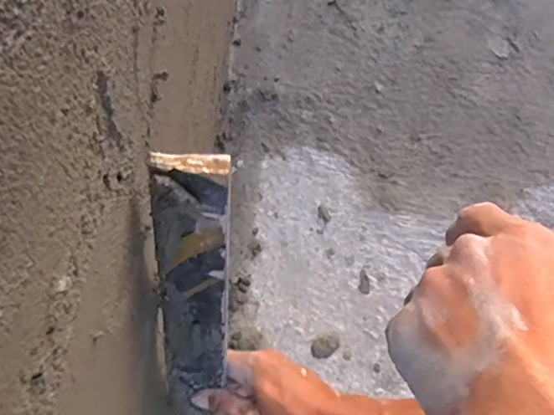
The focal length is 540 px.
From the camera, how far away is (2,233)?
0.132 m

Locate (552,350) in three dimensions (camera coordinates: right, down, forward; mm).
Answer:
(85, 44, 165)

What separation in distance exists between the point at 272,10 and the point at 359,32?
12.8 centimetres

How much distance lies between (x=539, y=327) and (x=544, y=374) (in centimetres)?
1.9

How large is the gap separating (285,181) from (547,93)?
39.7cm

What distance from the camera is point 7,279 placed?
137 millimetres

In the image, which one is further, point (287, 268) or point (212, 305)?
point (287, 268)

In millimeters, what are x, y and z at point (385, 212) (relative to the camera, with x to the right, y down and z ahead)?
(137, 7, 680)

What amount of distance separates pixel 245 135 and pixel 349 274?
221 millimetres

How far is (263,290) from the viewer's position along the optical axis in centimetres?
64.0

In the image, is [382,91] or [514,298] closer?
[514,298]

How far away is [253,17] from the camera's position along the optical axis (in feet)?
2.493

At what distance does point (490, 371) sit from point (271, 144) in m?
0.552

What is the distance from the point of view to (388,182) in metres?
0.696

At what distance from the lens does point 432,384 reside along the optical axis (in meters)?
0.190

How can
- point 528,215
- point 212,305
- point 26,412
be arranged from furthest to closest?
point 528,215 → point 212,305 → point 26,412

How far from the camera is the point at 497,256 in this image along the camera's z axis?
0.678ft

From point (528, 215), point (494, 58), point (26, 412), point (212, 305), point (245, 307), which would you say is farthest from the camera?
point (494, 58)

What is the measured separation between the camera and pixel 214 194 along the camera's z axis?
0.310m

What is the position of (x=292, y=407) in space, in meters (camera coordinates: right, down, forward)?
(0.013, 0.163, 0.441)

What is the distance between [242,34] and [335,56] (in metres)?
0.133

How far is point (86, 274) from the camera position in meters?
0.219

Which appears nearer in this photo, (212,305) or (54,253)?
(54,253)
